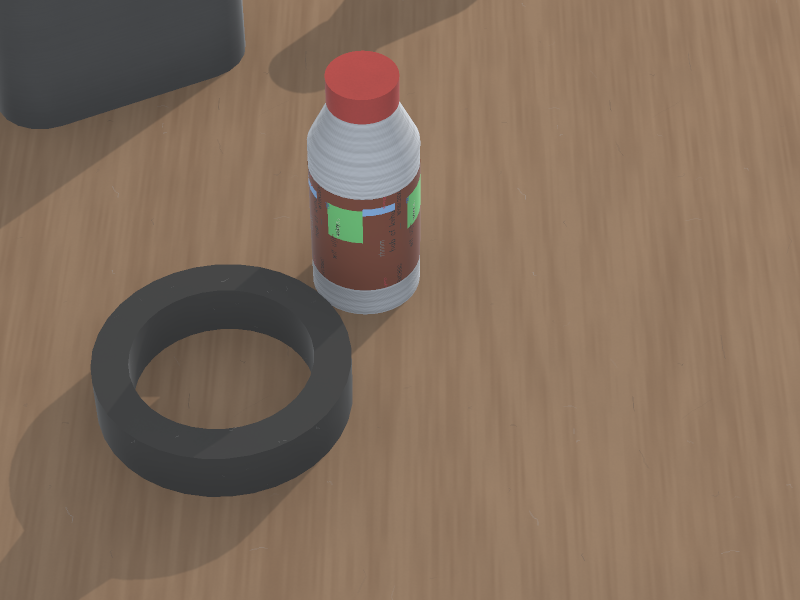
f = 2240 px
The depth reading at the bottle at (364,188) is 91 cm.
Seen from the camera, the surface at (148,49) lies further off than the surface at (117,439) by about 14 cm.
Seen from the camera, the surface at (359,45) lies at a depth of 109 cm.
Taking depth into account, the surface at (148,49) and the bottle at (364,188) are 18 cm apart.
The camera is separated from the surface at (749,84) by 107 cm.
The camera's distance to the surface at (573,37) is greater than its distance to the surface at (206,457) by 21 cm.
